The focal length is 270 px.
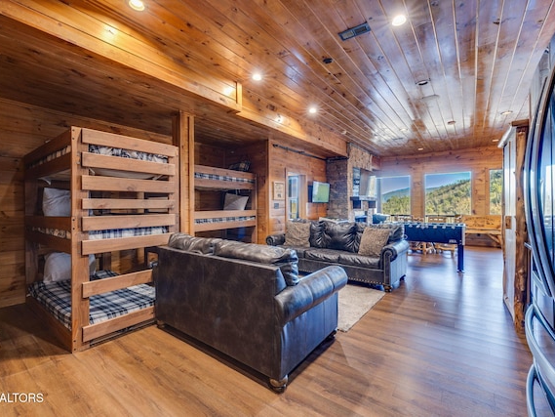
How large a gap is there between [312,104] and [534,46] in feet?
8.42

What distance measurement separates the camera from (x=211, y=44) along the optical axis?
8.88 feet

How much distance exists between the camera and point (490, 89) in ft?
13.4

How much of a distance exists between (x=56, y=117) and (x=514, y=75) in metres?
6.19

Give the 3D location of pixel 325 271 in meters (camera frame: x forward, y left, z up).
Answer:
(2.44, -0.42, -0.57)

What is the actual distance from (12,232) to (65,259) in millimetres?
731

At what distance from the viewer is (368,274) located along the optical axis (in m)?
4.08

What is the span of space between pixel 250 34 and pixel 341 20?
843mm

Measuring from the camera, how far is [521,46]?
2961mm

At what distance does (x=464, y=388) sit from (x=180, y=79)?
367 centimetres

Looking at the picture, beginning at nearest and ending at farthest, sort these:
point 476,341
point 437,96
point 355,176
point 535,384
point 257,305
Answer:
1. point 535,384
2. point 257,305
3. point 476,341
4. point 437,96
5. point 355,176

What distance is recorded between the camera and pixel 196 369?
2.10 meters

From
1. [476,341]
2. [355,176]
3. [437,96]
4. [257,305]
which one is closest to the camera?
[257,305]

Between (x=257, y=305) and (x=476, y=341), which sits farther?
(x=476, y=341)

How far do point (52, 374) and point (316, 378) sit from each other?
2004mm

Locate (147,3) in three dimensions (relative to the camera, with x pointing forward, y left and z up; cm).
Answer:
(212, 104, 163)

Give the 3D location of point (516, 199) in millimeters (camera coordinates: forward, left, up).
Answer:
(2752, -2335, 85)

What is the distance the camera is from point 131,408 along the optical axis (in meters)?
1.67

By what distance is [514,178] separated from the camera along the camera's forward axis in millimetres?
2854

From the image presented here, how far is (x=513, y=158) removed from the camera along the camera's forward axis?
2917 mm

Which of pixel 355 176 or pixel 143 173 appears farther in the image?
pixel 355 176

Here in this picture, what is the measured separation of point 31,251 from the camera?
3.50 m

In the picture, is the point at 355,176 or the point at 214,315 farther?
the point at 355,176
